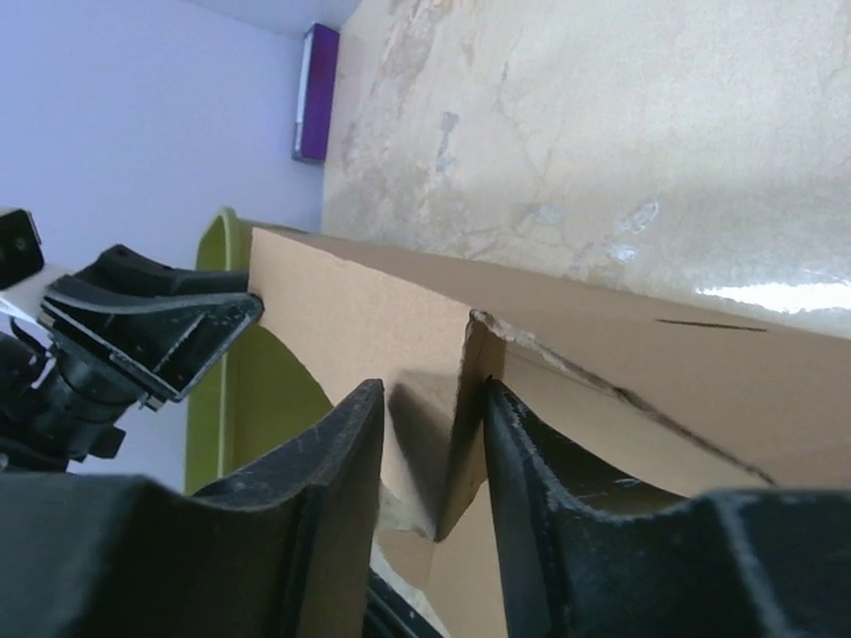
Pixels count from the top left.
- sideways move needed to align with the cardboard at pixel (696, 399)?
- Right by 0.052 metres.
